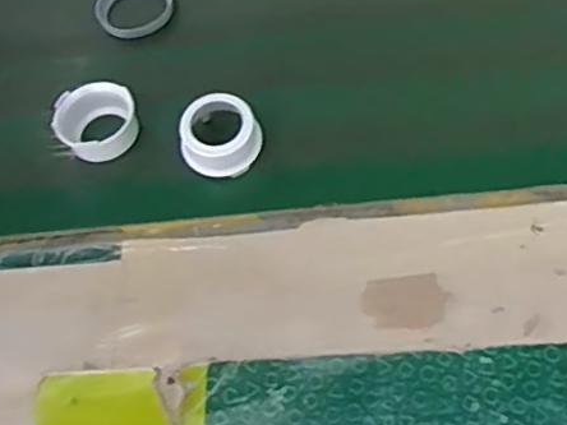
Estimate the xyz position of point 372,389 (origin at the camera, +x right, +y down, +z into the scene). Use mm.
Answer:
(49, 95, 417)

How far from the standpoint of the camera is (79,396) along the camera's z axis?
1.434 feet

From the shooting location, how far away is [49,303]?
46.4 centimetres

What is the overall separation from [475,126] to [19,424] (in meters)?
0.34

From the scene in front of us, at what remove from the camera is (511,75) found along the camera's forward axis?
0.53 metres

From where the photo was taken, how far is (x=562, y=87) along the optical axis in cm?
52.2

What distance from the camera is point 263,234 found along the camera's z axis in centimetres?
47.0

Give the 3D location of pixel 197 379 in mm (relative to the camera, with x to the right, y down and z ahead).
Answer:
(-46, 89, 425)

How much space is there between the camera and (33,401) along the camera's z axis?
43.9 centimetres

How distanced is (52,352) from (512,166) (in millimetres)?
314

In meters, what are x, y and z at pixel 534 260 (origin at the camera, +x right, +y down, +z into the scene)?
(0.148, 0.028, 0.435)

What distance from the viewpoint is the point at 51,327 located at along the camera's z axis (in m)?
0.46

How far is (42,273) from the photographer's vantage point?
475 millimetres

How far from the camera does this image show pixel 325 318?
0.44m
